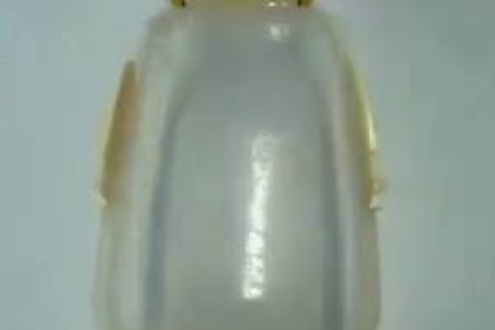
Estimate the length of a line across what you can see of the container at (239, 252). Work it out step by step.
True size ≈ 17.2 cm
Edge pixels: (102, 201), (377, 201)
Size in pixels = 377 − 102 = 275 px
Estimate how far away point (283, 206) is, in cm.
19.3
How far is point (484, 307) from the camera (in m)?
0.17
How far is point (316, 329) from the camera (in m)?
0.17
